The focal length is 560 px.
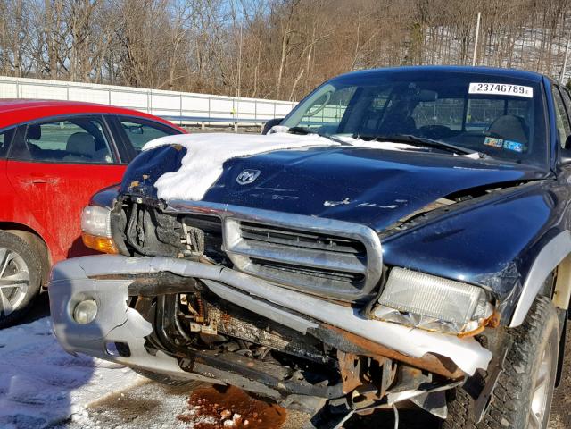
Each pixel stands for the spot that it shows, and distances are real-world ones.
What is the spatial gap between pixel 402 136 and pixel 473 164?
2.13ft

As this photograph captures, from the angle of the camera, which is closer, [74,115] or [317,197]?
[317,197]

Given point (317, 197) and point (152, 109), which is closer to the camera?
point (317, 197)

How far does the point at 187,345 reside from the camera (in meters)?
2.71

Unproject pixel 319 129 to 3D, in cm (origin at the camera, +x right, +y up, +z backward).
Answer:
(24, 60, -390)

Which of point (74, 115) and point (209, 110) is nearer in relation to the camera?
point (74, 115)

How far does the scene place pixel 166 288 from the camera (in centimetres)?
249

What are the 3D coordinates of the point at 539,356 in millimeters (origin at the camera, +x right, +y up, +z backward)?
(1051, -586, -2311)

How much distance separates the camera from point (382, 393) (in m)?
2.08

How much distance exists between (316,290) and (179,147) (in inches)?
50.5

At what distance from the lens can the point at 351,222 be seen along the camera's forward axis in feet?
6.93

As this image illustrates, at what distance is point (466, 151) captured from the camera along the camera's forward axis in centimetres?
310

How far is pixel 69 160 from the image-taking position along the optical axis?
495cm

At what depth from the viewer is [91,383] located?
357cm

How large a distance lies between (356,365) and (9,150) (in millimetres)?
3596

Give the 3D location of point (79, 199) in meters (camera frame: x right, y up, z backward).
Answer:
(-1.80, 0.13, -4.88)

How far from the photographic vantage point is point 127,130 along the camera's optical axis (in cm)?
553

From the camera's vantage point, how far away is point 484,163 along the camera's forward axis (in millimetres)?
2861

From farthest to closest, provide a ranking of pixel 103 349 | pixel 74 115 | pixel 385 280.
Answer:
1. pixel 74 115
2. pixel 103 349
3. pixel 385 280

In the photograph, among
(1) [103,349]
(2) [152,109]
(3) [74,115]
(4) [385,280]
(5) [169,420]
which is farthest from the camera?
(2) [152,109]

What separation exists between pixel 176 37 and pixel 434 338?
39.4 meters

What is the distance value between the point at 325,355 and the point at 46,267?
326cm

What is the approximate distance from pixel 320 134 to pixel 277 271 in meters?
1.62
